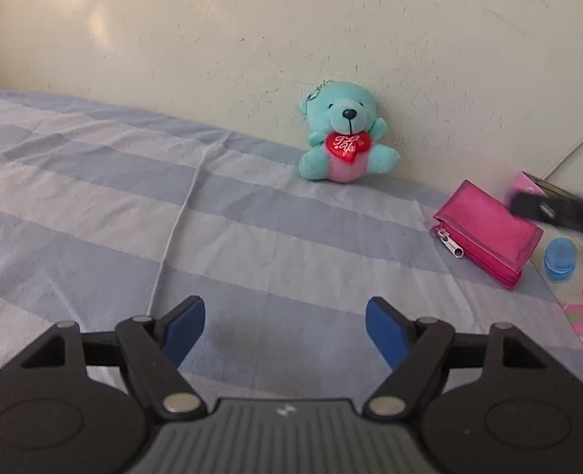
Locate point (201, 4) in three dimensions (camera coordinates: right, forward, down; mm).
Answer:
(-95, 300, -245)

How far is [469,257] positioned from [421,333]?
222 mm

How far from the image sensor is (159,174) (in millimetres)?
265

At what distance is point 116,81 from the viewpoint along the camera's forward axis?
1.150 ft

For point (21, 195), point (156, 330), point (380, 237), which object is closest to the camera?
point (156, 330)

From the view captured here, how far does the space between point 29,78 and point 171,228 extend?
1.203 feet

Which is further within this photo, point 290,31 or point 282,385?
point 290,31

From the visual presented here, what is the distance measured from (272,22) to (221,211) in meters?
0.216

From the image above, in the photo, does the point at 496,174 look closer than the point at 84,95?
No

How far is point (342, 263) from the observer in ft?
0.775

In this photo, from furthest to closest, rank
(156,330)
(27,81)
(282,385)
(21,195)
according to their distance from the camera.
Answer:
(27,81) → (21,195) → (282,385) → (156,330)

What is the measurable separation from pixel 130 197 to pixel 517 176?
455 mm

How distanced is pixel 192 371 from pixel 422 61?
363 mm

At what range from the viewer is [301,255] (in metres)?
0.233

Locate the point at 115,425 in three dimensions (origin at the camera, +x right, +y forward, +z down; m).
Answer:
(-0.032, 0.052, 0.036)

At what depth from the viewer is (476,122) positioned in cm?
36.4

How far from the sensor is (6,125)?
261 millimetres

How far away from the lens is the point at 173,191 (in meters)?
0.251

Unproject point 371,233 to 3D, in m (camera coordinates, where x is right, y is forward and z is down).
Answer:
(0.065, 0.279, -0.002)

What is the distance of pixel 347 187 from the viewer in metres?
0.337

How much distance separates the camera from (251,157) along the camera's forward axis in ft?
1.100

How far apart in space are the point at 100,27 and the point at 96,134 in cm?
14.9

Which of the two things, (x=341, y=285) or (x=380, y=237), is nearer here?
(x=341, y=285)
